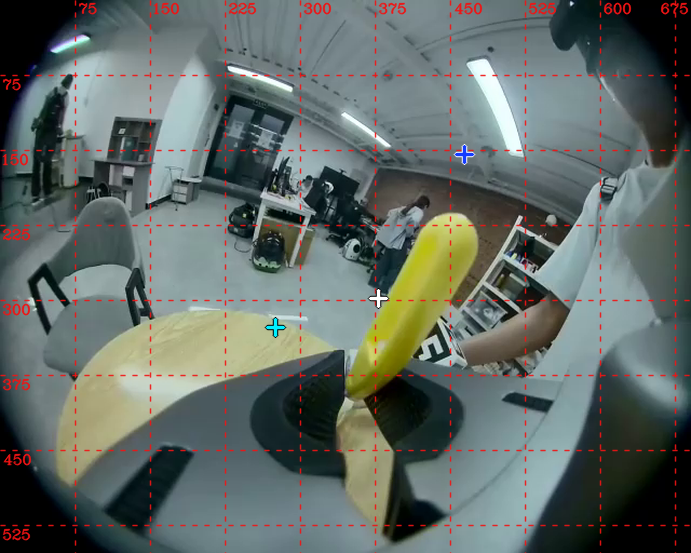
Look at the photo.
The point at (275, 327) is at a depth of 0.36m.
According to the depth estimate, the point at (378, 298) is 2.48m from the camera.
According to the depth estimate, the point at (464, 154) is 2.34m from the camera.
